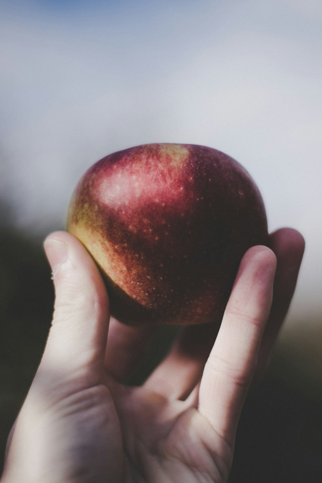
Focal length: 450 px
the apple at (168, 230) width across (cm): 7.4
the apple at (168, 230) range from camera (cm): 16.7
